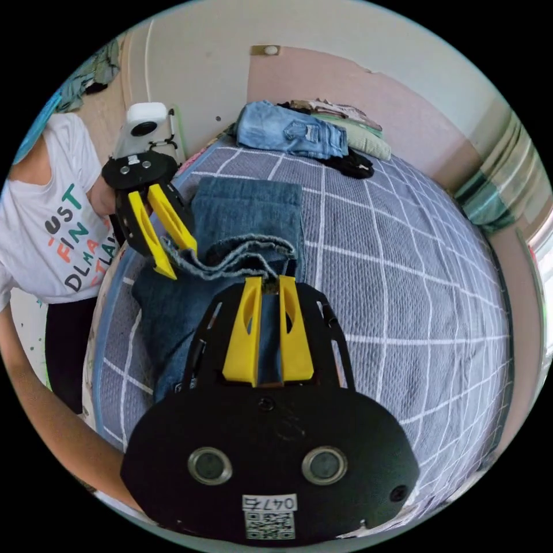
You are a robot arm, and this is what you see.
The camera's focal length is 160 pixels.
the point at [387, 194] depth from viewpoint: 55.4 centimeters
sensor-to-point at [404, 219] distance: 49.7 centimeters
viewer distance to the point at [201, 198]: 36.0 centimeters
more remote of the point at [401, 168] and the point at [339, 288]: the point at [401, 168]
